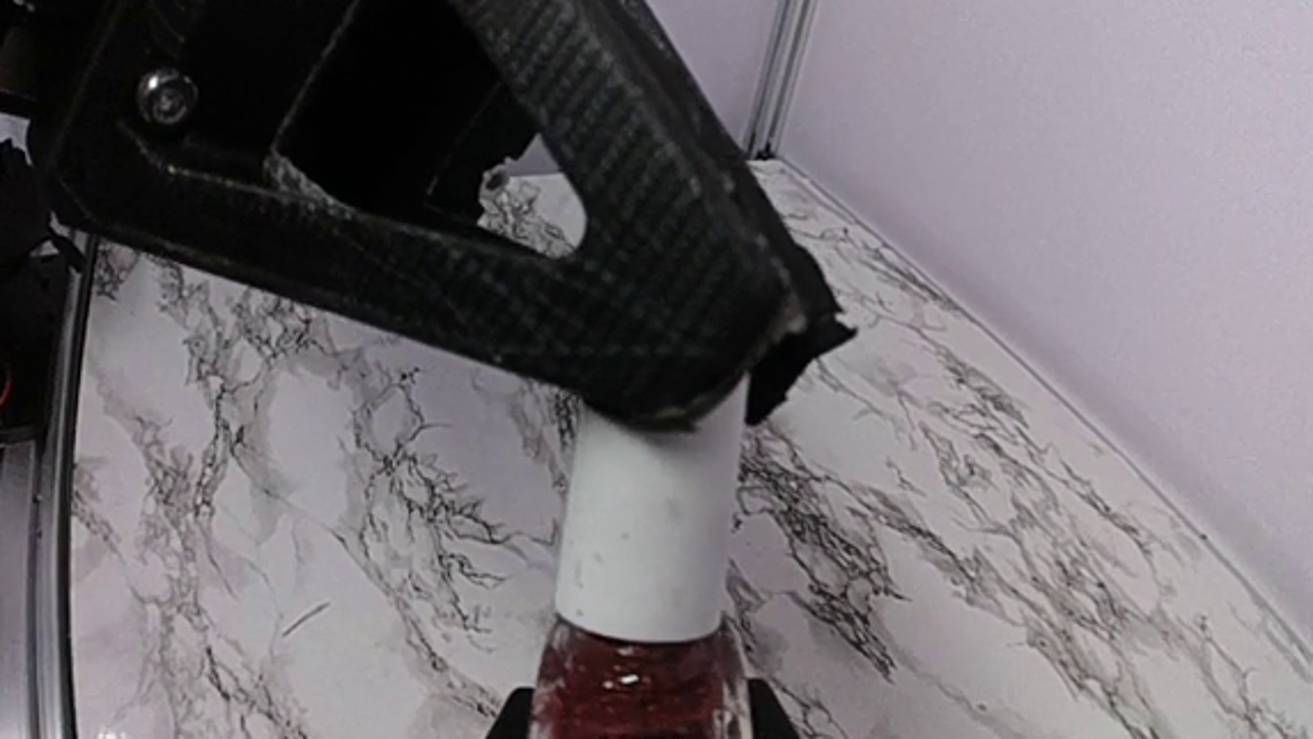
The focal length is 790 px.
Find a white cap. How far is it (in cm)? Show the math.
Location: (655, 496)
Edge pixels: (568, 500), (730, 517)
Size in pixels = sqrt((730 - 568)^2 + (517 - 500)^2) = 163 px
Real size: about 1.4 cm
Depth = focal length * real size / size in pixels = 790 * 1.4 / 163 = 6.8 cm
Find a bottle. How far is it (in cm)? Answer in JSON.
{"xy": [639, 726], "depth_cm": 6.3}
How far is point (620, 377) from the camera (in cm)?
6.3
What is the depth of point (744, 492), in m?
0.461
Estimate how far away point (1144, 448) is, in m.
0.555
